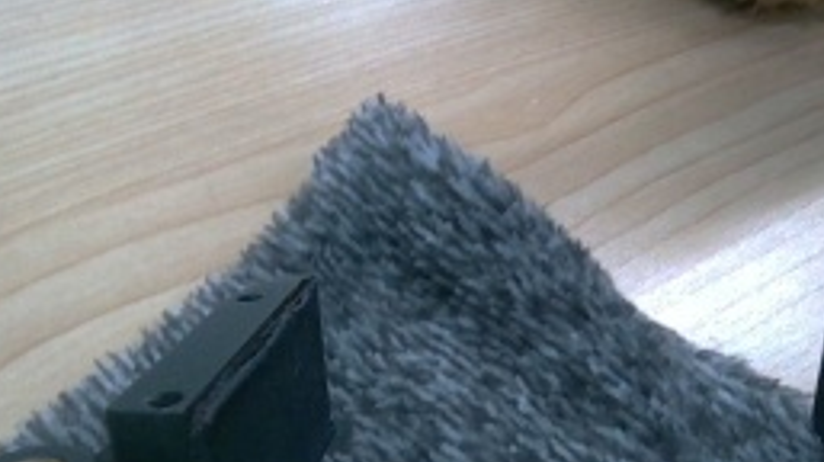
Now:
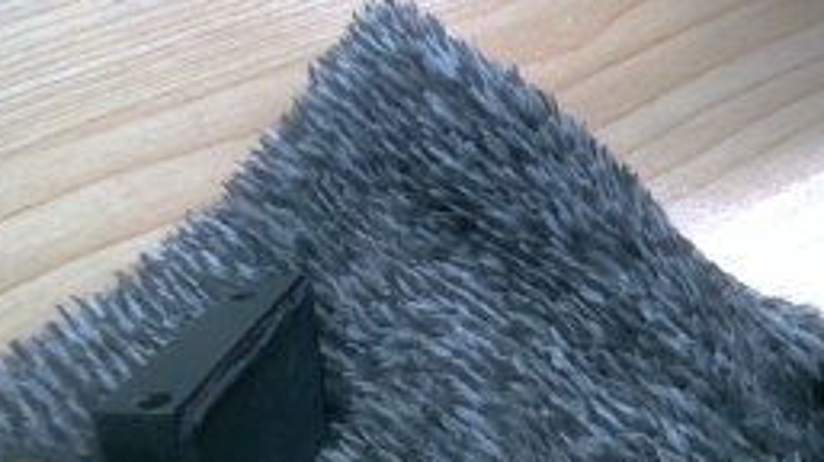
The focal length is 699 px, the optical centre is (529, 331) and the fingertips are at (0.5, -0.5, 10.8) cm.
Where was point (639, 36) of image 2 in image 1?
[595, 116]
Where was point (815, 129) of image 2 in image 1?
[746, 199]
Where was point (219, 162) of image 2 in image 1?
[230, 228]
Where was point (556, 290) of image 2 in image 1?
[521, 347]
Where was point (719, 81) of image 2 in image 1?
[663, 157]
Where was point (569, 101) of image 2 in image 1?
[533, 175]
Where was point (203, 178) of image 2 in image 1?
[216, 242]
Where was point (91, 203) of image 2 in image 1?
[117, 264]
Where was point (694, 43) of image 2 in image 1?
[642, 122]
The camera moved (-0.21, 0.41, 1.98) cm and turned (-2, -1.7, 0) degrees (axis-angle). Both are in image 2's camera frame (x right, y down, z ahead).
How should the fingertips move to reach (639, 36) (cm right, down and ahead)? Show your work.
Same point in image 1: (595, 116)
Lens distortion: small
Without the rotation = (595, 116) rotated by (2, 1.7, 0) degrees = (617, 88)
Disparity in y = 88 − 36 = 52 px
Pixels from centre = 88 − 331 = -243 px
Depth = (focal length × move down − pixels from centre × move ahead) / disparity = (699 × 0.41 − (-243) × 1.98) / 52 = (286.59 − (-481.14)) / 52 = 767.73 / 52 = 14.8 cm
Right of the camera = (x − centre x) × depth / focal length = (639 − 529) × 14.8 / 699 = 2.3 cm
Down from the camera = (y − centre y) × depth / focal length = (36 − 331) × 14.8 / 699 = -6.2 cm
Offset = (right, down, depth) − fingertips = (2.3, -6.2, 14.8) − (0.5, -0.5, 10.8) = (1.8, -5.7, 4.0) cm
Between the fingers? no
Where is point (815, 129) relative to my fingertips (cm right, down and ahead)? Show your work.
Same point in image 1: (746, 199)
Lens distortion: small
Without the rotation = (746, 199) rotated by (2, 1.7, 0) degrees = (771, 172)
Disparity in x = 771 − 815 = -44 px
Pixels from centre = 771 − 529 = 242 px
Depth = (focal length × move right − pixels from centre × move ahead) / disparity = (699 × (-0.21) − 242 × 1.98) / (-44) = (-146.79 − 479.16) / (-44) = -625.95 / (-44) = 14.2 cm
Right of the camera = (x − centre x) × depth / focal length = (815 − 529) × 14.2 / 699 = 5.8 cm
Down from the camera = (y − centre y) × depth / focal length = (129 − 331) × 14.2 / 699 = -4.1 cm
Offset = (right, down, depth) − fingertips = (5.8, -4.1, 14.2) − (0.5, -0.5, 10.8) = (5.3, -3.6, 3.4) cm
Between the fingers? no
